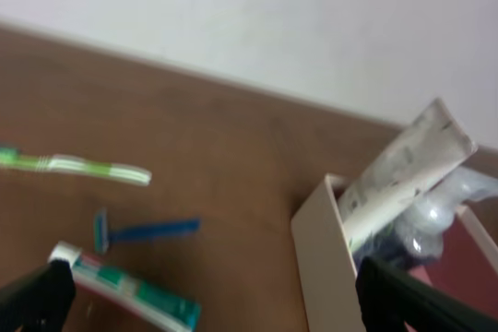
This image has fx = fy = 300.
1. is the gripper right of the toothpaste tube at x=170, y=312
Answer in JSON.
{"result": true}
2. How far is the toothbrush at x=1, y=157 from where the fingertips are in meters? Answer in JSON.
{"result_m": 0.352}
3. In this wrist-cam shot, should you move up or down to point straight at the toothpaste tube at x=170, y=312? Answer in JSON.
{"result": "down"}
